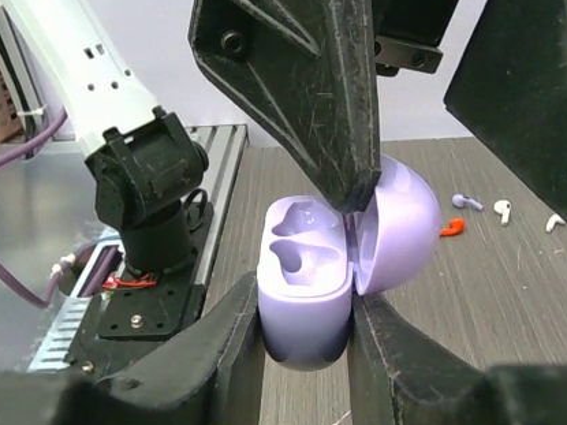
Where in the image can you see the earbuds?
(502, 211)

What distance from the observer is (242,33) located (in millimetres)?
153

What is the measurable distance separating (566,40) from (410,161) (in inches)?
20.36

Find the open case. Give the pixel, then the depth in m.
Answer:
(309, 275), 0.113 m

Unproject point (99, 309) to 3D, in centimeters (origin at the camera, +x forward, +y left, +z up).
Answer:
(48.3, 16.3, -8.6)

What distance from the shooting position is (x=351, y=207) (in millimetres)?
112

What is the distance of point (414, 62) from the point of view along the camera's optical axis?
0.194 metres

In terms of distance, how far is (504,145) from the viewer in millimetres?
162

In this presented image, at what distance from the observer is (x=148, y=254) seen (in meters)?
0.492

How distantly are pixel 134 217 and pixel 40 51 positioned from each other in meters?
0.145

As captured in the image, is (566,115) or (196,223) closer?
(566,115)

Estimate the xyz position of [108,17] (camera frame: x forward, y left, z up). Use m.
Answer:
(0.711, 0.227, 0.254)

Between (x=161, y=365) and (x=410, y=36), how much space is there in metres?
0.155

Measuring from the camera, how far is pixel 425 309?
0.451 meters

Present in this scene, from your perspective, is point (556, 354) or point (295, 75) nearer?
point (295, 75)

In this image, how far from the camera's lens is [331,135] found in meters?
0.116

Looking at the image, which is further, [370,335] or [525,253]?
[525,253]

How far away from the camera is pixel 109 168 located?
43.4cm

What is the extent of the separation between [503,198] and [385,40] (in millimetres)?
437
